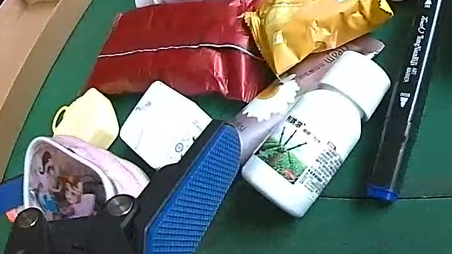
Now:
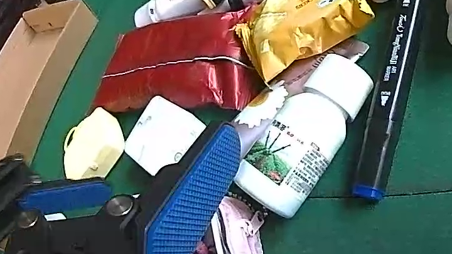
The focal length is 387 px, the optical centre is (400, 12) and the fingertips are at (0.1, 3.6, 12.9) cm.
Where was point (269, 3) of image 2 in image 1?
out of view
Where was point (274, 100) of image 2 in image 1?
[284, 93]
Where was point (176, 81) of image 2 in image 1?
[178, 67]
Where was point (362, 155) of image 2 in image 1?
[378, 156]
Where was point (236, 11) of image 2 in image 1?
out of view
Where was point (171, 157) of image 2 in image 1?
[172, 149]
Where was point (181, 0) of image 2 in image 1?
out of view
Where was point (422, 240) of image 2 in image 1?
[434, 243]
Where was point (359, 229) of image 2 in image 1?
[370, 230]
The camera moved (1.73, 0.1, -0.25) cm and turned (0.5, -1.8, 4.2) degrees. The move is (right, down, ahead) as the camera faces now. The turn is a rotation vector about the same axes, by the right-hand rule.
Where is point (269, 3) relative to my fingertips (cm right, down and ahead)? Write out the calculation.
In image 1: out of view, so can't triangulate
Depth ≈ 23.0 cm
Right of the camera ≈ -8.2 cm
Down from the camera ≈ -0.5 cm
From the fingertips = (right, down, depth) - fingertips = (-8.2, -0.5, 23.0) - (0.1, 3.6, 12.9) = (-8.3, -4.1, 10.1) cm
Between the fingers? no
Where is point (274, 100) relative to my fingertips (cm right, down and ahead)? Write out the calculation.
In image 1: (284, 93)
Lens distortion: too large to triangulate
Depth ≈ 19.7 cm
Right of the camera ≈ -6.8 cm
Down from the camera ≈ 4.8 cm
From the fingertips = (right, down, depth) - fingertips = (-6.8, 4.8, 19.7) - (0.1, 3.6, 12.9) = (-6.9, 1.2, 6.8) cm
Between the fingers? no
